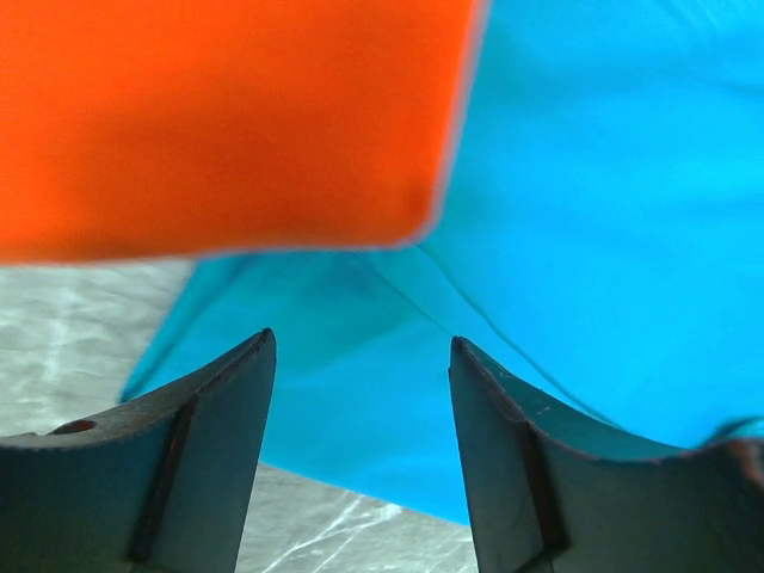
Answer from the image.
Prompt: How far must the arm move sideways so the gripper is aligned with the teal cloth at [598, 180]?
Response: 0.109 m right

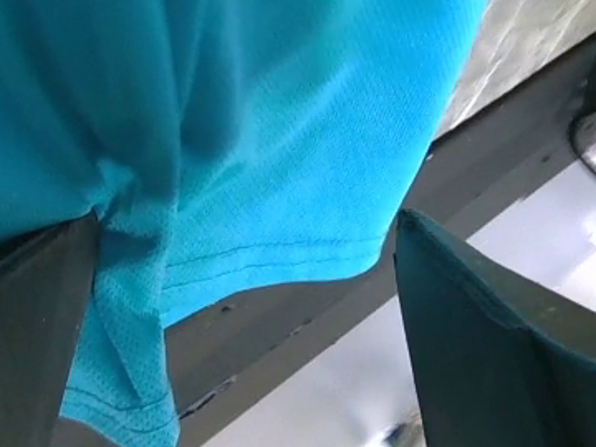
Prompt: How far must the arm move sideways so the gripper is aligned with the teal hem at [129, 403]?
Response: 0.028 m left

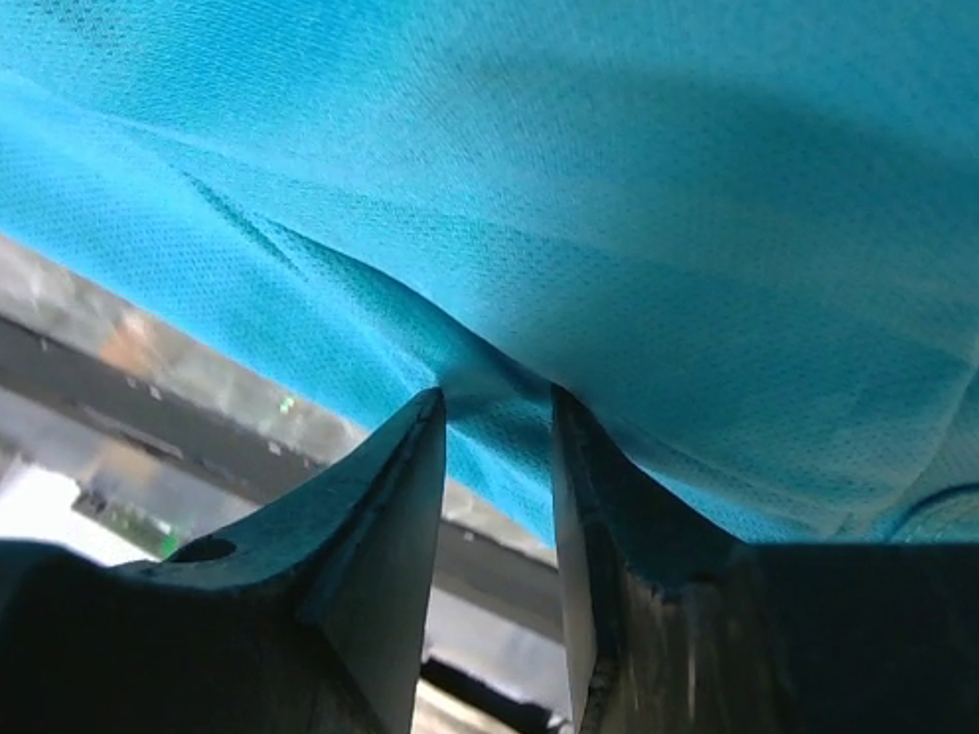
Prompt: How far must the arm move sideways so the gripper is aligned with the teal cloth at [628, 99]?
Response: 0.017 m right

